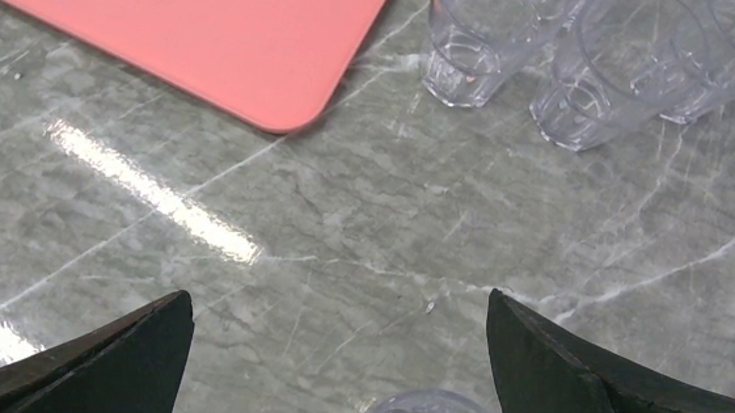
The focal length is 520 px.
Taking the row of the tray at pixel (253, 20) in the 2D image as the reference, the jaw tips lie below it.
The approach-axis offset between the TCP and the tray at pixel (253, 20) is 29 centimetres.
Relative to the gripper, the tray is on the left.
